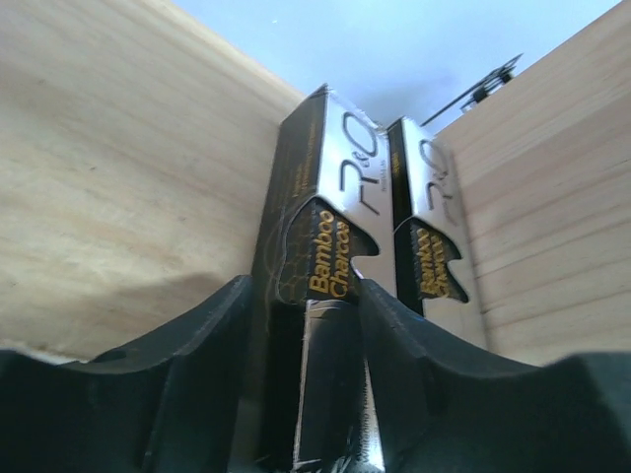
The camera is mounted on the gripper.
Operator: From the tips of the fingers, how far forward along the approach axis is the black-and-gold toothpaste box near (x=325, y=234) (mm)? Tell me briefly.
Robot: About 17 millimetres, forward only.
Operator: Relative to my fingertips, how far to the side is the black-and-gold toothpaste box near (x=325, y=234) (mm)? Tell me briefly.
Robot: About 8 millimetres to the right, I think.
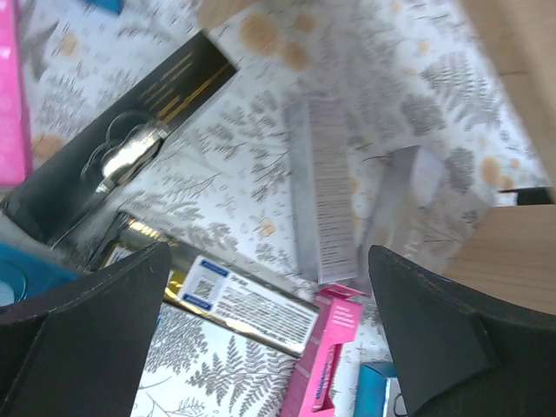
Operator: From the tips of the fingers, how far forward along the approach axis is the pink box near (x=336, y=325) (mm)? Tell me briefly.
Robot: About 39 millimetres, forward only.
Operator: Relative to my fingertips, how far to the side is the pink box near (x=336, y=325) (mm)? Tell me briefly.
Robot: About 62 millimetres to the right, I think.
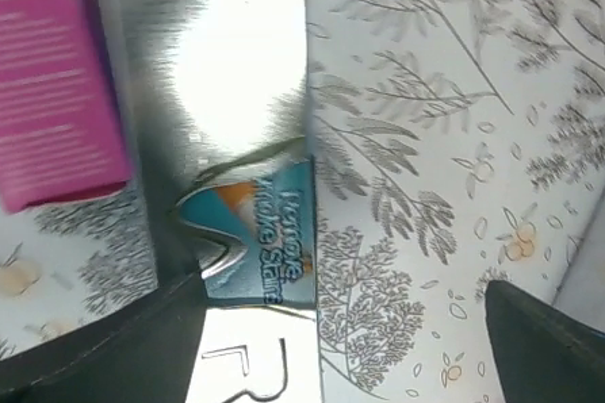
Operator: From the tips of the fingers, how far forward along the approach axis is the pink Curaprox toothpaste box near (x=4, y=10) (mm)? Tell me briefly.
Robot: About 33 millimetres, forward only.
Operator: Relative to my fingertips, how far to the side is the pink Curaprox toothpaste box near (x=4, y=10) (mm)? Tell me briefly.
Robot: About 77 millimetres to the left, I think.
